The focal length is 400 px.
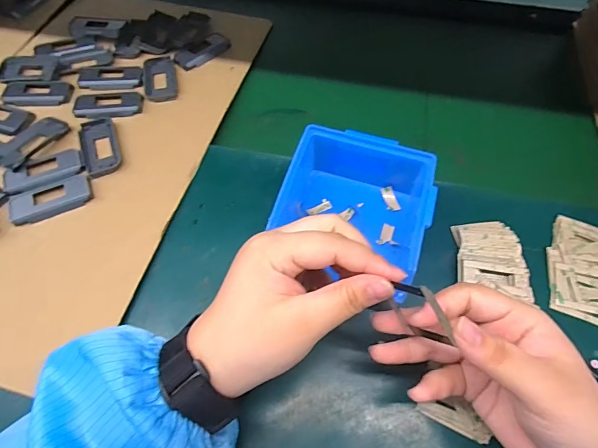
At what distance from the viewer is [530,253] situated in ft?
1.21

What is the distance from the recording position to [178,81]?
18.59 inches

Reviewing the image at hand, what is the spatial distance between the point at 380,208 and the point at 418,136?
0.399ft

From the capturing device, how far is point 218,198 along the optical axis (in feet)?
1.31

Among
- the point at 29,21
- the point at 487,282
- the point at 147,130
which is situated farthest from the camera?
the point at 29,21

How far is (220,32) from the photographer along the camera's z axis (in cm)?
51.9

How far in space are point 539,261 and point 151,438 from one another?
34.5 cm

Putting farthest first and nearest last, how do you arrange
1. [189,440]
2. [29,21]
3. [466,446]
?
[29,21] → [466,446] → [189,440]

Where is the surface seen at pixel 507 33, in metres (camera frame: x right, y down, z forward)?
(0.302, -0.278, 0.557)

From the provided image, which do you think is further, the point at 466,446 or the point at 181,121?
the point at 181,121

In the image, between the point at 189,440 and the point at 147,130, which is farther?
the point at 147,130

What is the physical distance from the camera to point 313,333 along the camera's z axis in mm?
227

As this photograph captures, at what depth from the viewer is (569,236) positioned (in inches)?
14.74

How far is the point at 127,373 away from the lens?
223mm

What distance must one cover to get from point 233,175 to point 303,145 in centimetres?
9.3

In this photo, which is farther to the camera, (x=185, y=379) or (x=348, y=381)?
(x=348, y=381)

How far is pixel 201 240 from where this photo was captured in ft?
1.25

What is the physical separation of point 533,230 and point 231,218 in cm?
29.4

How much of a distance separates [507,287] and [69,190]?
41.6cm

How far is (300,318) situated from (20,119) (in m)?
0.41

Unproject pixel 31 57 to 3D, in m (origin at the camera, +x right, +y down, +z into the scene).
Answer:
(-0.327, -0.205, 0.476)

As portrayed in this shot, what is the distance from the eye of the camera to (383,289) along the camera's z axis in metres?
0.22

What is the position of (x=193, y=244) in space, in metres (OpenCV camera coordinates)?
(-0.100, 0.019, 0.379)
